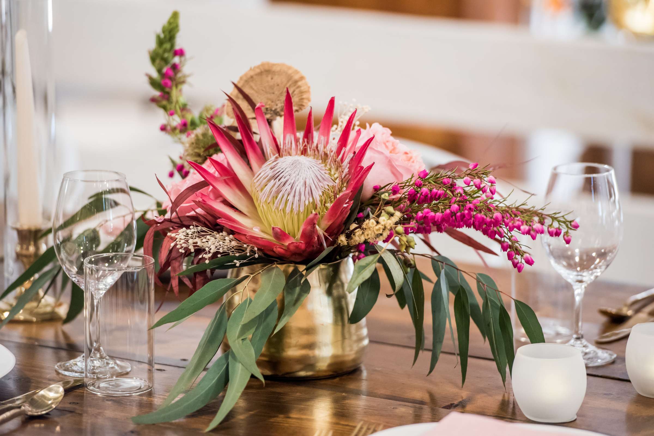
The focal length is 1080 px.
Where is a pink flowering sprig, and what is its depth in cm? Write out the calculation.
Pixel: (468, 210)
Edge pixels: (376, 189), (570, 232)
Span in the image = √((570 - 376)² + (232 - 189)²) = 199 px
Actual span ≈ 18.1 cm
Distance = focal length · actual span / span in the image = 1080 · 18.1 / 199 = 98.2 cm
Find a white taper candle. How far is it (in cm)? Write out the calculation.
Pixel: (26, 140)
Edge pixels: (22, 28), (30, 226)
Span in the image = √((30 - 22)² + (226 - 28)²) = 198 px
Actual span ≈ 22.9 cm
Distance = focal length · actual span / span in the image = 1080 · 22.9 / 198 = 124.9 cm
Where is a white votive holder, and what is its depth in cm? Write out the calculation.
Pixel: (548, 382)
Edge pixels: (540, 343), (558, 421)
Span in the image = √((558 - 540)² + (421 - 343)²) = 80 px
Actual span ≈ 7.0 cm
Distance = focal length · actual span / span in the image = 1080 · 7.0 / 80 = 94.5 cm
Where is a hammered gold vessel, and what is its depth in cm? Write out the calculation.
Pixel: (311, 325)
Edge pixels: (260, 266), (344, 372)
Span in the image = √((344 - 260)² + (372 - 266)²) = 135 px
Actual span ≈ 12.9 cm
Distance = focal length · actual span / span in the image = 1080 · 12.9 / 135 = 103.2 cm
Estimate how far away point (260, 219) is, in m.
1.027
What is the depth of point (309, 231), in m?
0.976
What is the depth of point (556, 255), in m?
1.127
